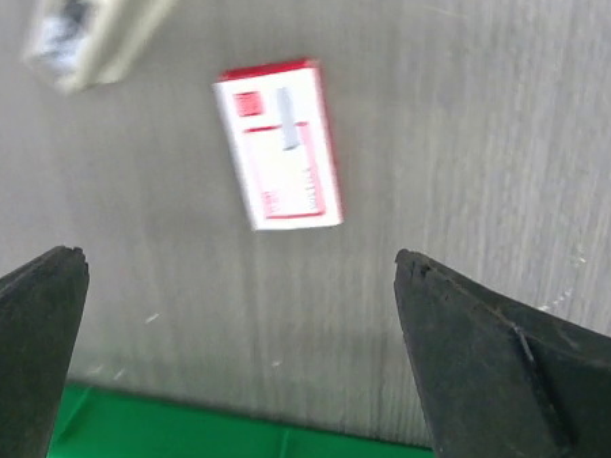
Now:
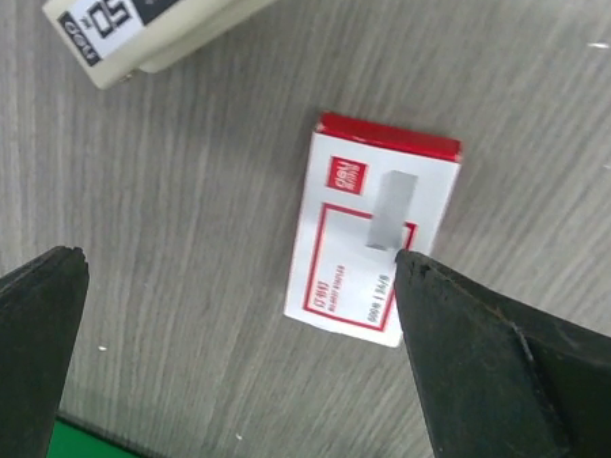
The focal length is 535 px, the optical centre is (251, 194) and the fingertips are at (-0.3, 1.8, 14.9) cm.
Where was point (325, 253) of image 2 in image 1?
[260, 167]
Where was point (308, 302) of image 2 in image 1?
[266, 211]
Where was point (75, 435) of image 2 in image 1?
[155, 405]
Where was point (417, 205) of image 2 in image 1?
[298, 107]
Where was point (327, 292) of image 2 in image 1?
[274, 198]
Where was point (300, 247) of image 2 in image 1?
[243, 169]
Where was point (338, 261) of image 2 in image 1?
[271, 169]
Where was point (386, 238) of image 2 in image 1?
[292, 139]
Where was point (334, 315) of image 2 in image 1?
[287, 215]
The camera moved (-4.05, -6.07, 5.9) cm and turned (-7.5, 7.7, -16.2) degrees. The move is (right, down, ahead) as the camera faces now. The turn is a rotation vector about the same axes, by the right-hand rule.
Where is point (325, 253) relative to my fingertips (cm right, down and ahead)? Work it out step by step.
Match in image 1: (260, 167)
Lens distortion: small
With the camera's turn undone = (260, 167) rotated by (7.5, -7.7, 16.2) degrees = (206, 90)
Shift in y = 90 − 253 = -163 px
Pixels from centre = 90 − 194 = -104 px
Depth = (focal length × move down − pixels from centre × move ahead) ÷ shift = (535 × (-6.07) − (-104) × 5.9) ÷ (-163) = (-3247.45 − (-613.6)) ÷ (-163) = -2633.85 ÷ (-163) = 16.2 cm
Right of the camera = (x − centre x) × depth ÷ focal length = (325 − 251) × 16.2 ÷ 535 = 2.2 cm
Down from the camera = (y − centre y) × depth ÷ focal length = (253 − 194) × 16.2 ÷ 535 = 1.8 cm
Offset = (right, down, depth) − fingertips = (2.2, 1.8, 16.2) − (-0.3, 1.8, 14.9) = (2.5, 0.0, 1.3) cm
Between the fingers? maybe
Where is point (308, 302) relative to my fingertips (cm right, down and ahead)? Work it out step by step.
Match in image 1: (266, 211)
Lens distortion: small
With the camera's turn undone = (266, 211) rotated by (7.5, -7.7, 16.2) degrees = (199, 135)
Shift in y = 135 − 302 = -167 px
Pixels from centre = 135 − 194 = -59 px
Depth = (focal length × move down − pixels from centre × move ahead) ÷ shift = (535 × (-6.07) − (-59) × 5.9) ÷ (-167) = (-3247.45 − (-348.1)) ÷ (-167) = -2899.35 ÷ (-167) = 17.4 cm
Right of the camera = (x − centre x) × depth ÷ focal length = (308 − 251) × 17.4 ÷ 535 = 1.9 cm
Down from the camera = (y − centre y) × depth ÷ focal length = (302 − 194) × 17.4 ÷ 535 = 3.5 cm
Offset = (right, down, depth) − fingertips = (1.9, 3.5, 17.4) − (-0.3, 1.8, 14.9) = (2.2, 1.7, 2.5) cm
Between the fingers? no
